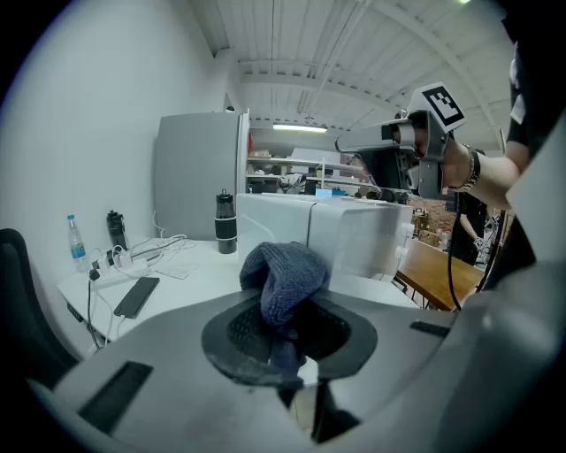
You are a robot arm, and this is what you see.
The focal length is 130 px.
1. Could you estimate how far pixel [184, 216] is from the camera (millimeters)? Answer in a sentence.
The scene depth at pixel [184, 216] is 668 mm.
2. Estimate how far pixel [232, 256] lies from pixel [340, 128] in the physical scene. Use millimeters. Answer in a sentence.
The distance separating pixel [340, 128] and pixel [232, 256] is roughly 4105 mm.
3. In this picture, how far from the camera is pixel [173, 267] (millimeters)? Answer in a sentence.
From where the picture was taken, pixel [173, 267] is about 395 mm away.
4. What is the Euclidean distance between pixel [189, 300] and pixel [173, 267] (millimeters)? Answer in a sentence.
A straight line from pixel [189, 300] to pixel [173, 267] would be 204 mm long.
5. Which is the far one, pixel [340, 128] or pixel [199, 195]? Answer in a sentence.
Between pixel [340, 128] and pixel [199, 195], the one lying at greater depth is pixel [340, 128].
